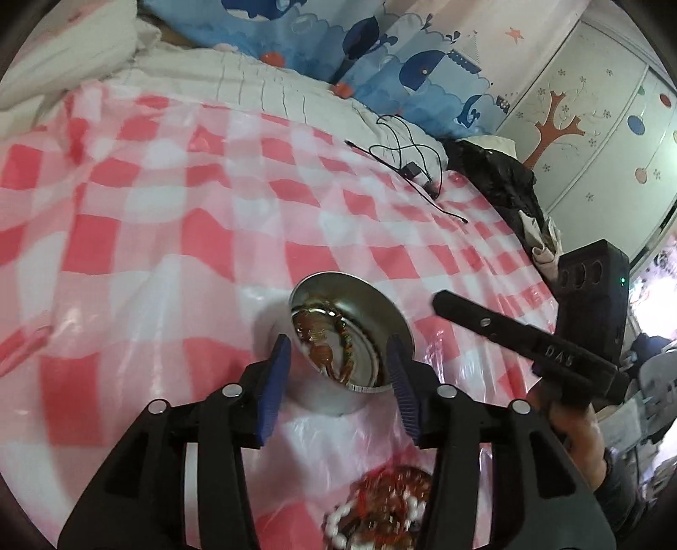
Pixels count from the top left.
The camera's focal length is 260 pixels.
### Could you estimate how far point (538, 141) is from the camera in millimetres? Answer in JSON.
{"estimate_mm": 1071}

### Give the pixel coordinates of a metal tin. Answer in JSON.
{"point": [397, 322]}

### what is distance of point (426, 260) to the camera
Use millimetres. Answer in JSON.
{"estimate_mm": 348}

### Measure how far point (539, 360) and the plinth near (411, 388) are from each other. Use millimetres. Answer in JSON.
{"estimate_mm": null}

